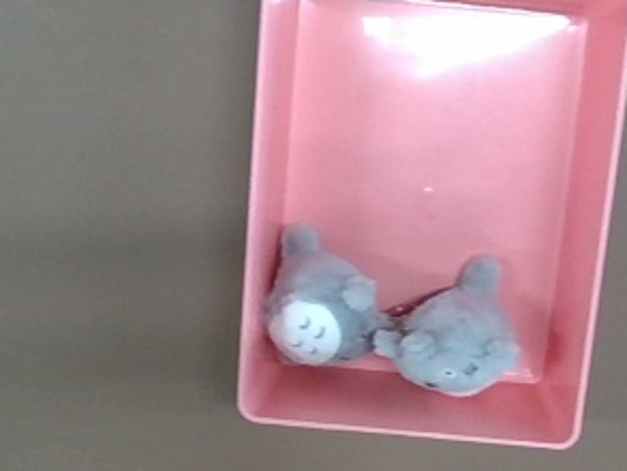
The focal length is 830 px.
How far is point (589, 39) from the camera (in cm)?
62.0
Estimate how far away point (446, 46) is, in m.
0.631
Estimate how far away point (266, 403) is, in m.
0.605
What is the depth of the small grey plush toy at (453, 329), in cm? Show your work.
Real size ≈ 7.6 cm
Edge pixels: (430, 298), (494, 382)
Size in pixels = √((494 − 430)² + (382 − 298)²) = 106 px
Depth = focal length × real size / size in pixels = 830 × 7.6 / 106 = 59.5 cm
